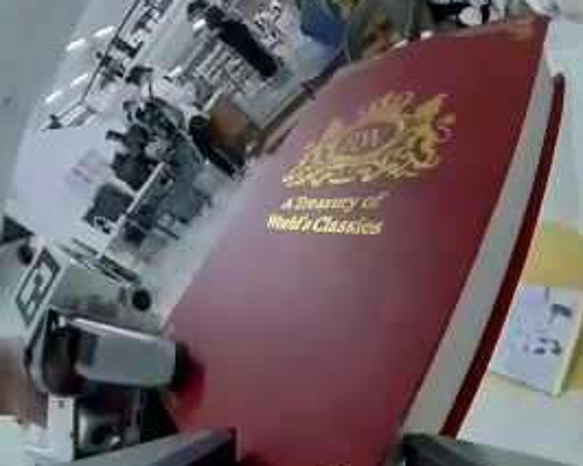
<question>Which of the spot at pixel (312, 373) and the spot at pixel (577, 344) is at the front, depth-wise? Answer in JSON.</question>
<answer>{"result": "spot at pixel (312, 373)"}</answer>
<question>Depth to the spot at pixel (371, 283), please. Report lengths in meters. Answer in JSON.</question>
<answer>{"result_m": 0.106}</answer>
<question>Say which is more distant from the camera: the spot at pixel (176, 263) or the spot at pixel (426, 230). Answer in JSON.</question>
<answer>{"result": "spot at pixel (176, 263)"}</answer>
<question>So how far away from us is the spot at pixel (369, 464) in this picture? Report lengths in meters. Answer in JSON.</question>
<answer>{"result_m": 0.079}</answer>
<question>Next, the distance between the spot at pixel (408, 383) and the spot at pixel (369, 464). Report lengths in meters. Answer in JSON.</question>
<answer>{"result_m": 0.027}</answer>
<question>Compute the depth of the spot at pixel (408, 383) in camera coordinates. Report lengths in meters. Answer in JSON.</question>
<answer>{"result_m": 0.086}</answer>
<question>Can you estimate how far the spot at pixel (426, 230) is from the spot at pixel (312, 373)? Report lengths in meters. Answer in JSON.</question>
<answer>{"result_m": 0.061}</answer>
